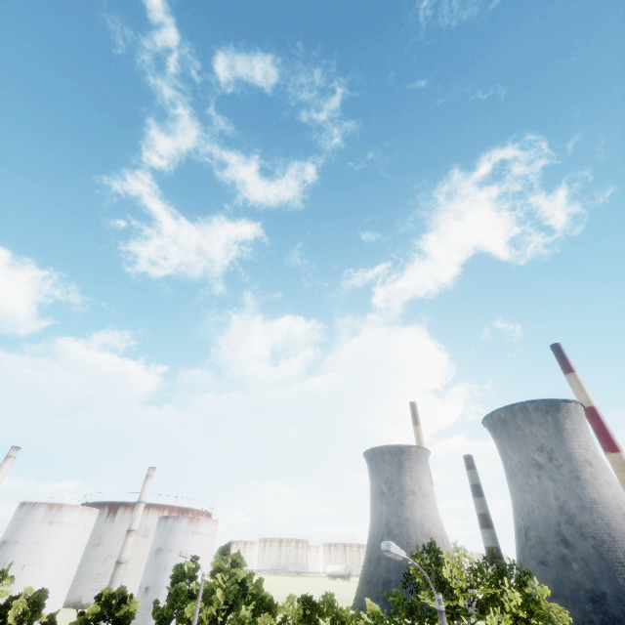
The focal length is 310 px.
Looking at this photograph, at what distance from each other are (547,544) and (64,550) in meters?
92.3

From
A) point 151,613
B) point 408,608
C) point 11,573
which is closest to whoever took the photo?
point 408,608

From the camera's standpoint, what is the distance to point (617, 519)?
62344 mm

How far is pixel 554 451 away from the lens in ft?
240

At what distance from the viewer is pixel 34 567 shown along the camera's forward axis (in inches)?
1988

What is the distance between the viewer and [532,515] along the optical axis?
6981 cm

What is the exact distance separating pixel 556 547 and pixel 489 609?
2916 inches

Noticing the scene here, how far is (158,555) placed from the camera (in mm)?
62219

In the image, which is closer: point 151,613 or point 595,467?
point 151,613

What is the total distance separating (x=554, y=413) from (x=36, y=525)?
110004 mm

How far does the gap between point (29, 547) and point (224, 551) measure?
45.3 metres

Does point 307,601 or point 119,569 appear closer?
point 307,601

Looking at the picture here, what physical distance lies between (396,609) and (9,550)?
67.7 meters

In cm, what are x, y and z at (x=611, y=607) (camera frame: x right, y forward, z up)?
(5097, 5322, -5031)

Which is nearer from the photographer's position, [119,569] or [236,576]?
[236,576]

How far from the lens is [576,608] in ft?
182

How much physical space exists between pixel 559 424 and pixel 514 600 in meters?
81.9

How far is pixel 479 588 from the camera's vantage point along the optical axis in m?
13.9

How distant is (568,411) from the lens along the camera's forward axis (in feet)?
255

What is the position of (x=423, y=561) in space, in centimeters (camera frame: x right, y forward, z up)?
(562, 1584, -1260)

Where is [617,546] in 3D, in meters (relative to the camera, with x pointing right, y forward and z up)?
(57.56, 58.94, -44.11)

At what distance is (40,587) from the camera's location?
164 feet

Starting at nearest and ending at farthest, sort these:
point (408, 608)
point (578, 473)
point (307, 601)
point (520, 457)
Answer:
point (408, 608) → point (307, 601) → point (578, 473) → point (520, 457)
